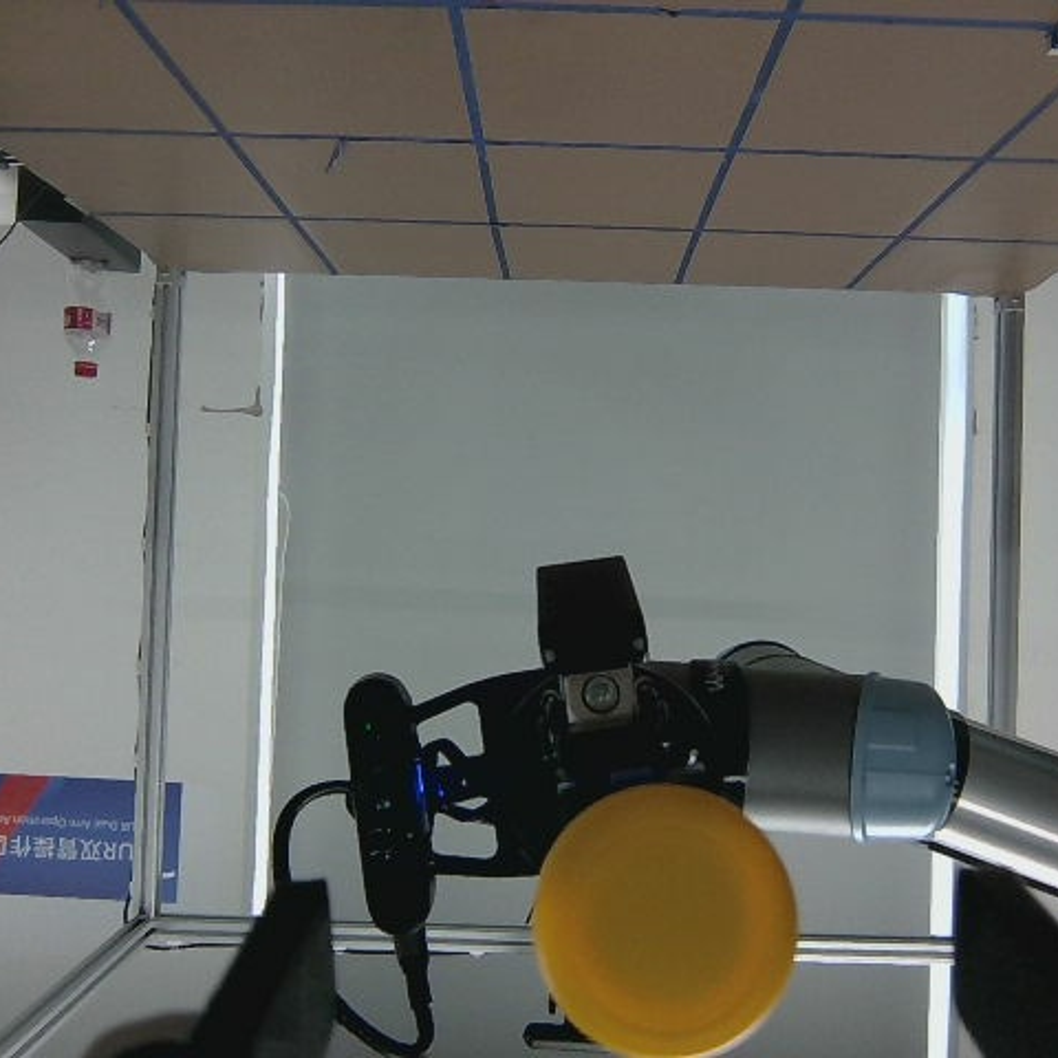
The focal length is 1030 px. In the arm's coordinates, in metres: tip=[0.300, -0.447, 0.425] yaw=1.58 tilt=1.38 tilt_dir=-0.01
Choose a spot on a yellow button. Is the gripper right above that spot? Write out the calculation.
Yellow button: at (662, 909)
Where the gripper would land: above the image
Error right in the image ~ 0.003 m
Error up in the image ~ 0.011 m, after correcting for the viewing angle (in raw pixels, the point is below the landing spot)
Image right, in the arm's axes = (cos(yaw), sin(yaw)) = (cos(1.58), sin(1.58)) = (-0.009, 1.000)
Image up, in the arm's axes = (-sin(yaw), cos(yaw)) = (-1.000, -0.009)
Move = error right * image right + error up * image up = 0.003 * (-0.009, 1.000) + 0.011 * (-1.000, -0.009) = (-0.011, 0.003) m
Target = tip + move = (0.300, -0.447) + (-0.011, 0.003) = (0.289, -0.444) m
Distance to move = sqrt((-0.011)**2 + 0.003**2) = 0.011 m
Lined up (within 0.02 m)? 0.011 < 0.02, so yes
